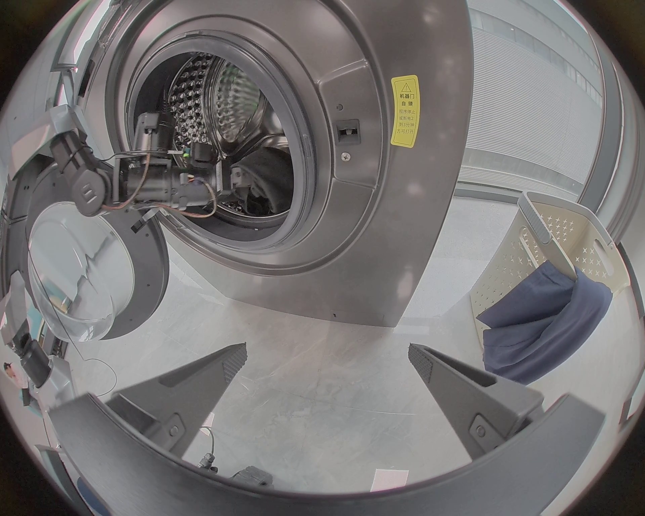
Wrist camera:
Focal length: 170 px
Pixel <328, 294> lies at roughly 34.5 centimetres from the camera.
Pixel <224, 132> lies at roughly 40.8 centimetres from the camera.
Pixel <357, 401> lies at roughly 34.6 centimetres from the camera.
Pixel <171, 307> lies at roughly 62.8 centimetres from the camera.
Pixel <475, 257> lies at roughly 52.6 centimetres from the camera.
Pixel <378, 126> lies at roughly 11.2 centimetres from the camera.
